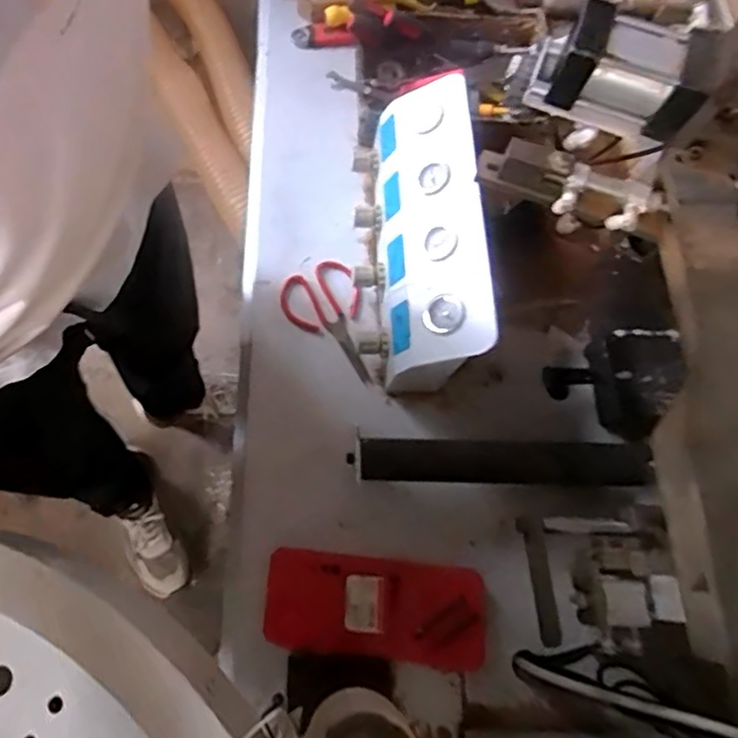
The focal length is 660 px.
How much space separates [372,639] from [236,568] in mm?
169

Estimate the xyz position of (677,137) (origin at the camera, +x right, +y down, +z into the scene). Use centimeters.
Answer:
(28.4, -21.9, 62.9)

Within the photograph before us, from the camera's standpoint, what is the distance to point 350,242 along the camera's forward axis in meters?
0.918

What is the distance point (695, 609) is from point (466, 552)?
0.305 meters

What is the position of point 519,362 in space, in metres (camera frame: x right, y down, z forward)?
(0.185, -0.016, 0.871)

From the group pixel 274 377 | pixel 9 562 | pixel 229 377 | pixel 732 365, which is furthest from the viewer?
pixel 229 377

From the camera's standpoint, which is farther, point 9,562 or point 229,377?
point 229,377

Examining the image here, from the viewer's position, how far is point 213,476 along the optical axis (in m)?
1.355

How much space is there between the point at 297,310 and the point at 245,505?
0.254m

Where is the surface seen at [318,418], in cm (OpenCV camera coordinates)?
(-6.7, 5.7, 83.6)

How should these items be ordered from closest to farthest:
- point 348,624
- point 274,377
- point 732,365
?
point 732,365
point 348,624
point 274,377

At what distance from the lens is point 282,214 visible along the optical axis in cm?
92.8

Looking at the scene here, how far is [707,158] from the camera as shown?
637 mm

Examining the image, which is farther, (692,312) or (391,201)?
(391,201)

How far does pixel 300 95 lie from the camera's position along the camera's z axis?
1.005 metres

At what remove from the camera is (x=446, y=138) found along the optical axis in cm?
79.3

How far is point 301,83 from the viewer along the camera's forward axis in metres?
1.005

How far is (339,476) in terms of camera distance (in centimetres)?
81.9

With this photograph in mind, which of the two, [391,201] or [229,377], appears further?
[229,377]

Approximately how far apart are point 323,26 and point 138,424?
844mm

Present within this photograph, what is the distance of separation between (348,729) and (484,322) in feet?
1.278

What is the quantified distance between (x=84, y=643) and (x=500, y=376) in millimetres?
596

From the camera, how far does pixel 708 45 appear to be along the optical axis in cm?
59.1
